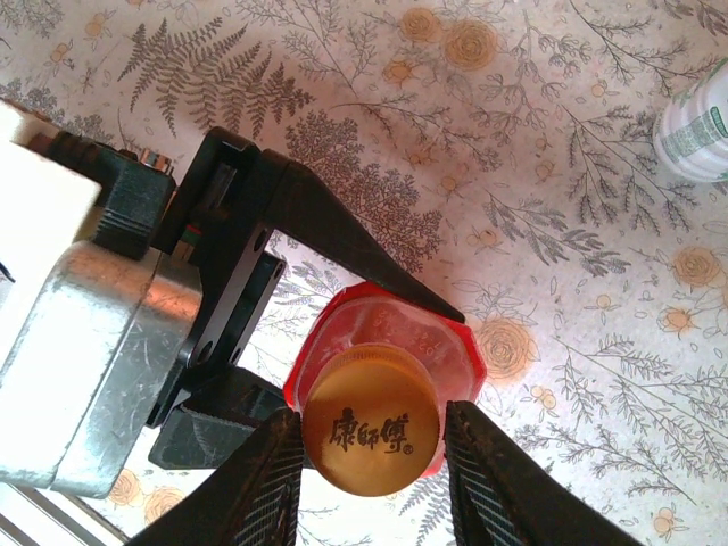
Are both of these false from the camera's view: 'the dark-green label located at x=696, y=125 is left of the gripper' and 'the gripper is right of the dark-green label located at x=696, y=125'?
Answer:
yes
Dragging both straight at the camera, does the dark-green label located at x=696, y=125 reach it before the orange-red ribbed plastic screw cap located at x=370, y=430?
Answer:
no
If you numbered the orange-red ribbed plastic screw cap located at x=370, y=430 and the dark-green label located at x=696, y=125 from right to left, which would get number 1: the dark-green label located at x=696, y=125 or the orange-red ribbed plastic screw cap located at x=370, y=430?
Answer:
the dark-green label
